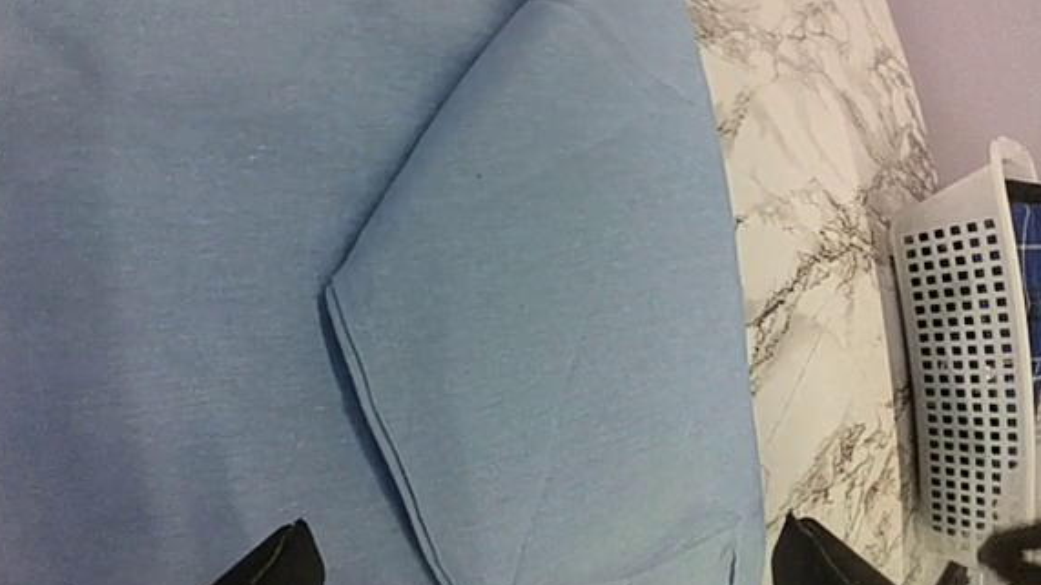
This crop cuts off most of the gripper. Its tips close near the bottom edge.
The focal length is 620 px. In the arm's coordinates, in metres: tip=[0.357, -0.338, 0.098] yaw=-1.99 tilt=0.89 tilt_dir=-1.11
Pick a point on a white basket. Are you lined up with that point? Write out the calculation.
White basket: pixel (994, 458)
Going straight down, the gripper lands at: (362, 485)
Offset right in the picture ≈ 0.402 m
Offset up in the picture ≈ -0.050 m, after correcting for the viewing angle (in raw pixels, the point is above the landing spot)
Picture right, in the arm's axes = (cos(yaw), sin(yaw)) = (cos(-1.99), sin(-1.99)) = (-0.407, -0.913)
Picture up, in the arm's axes = (-sin(yaw), cos(yaw)) = (0.913, -0.407)
Move = offset right · picture right + offset up · picture up = 0.402 · (-0.407, -0.913) + (-0.050) · (0.913, -0.407) = (-0.209, -0.347) m
Goal = tip + move = (0.357, -0.338) + (-0.209, -0.347) = (0.148, -0.685) m
Length of the move = √((-0.209)² + (-0.347)²) = 0.405 m
Lined up (within 0.02 m)? 0.405 ≥ 0.02, so no
